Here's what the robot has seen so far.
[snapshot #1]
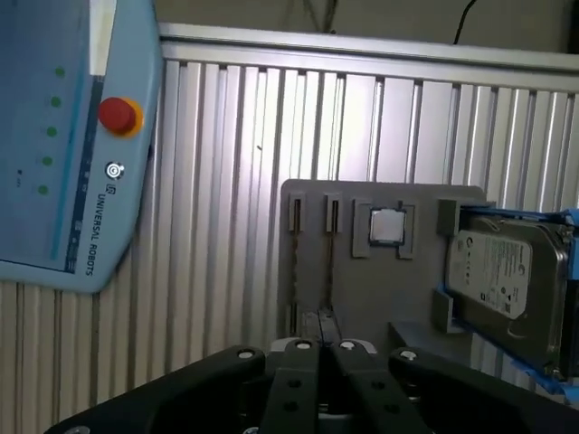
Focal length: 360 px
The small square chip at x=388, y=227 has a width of 34 millimetres.
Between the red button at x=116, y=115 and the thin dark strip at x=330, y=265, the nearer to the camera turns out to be the red button.
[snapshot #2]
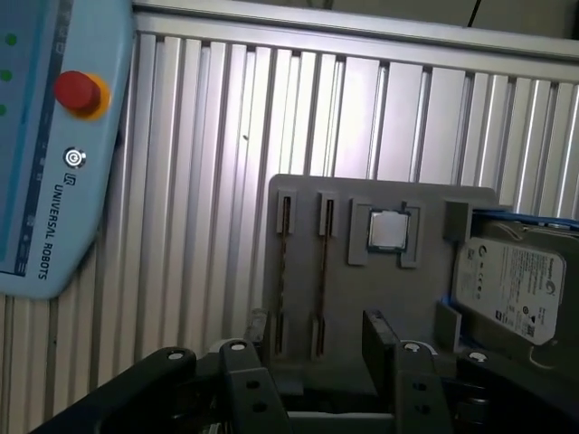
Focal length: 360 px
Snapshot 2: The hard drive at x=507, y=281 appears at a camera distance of 251 millimetres.
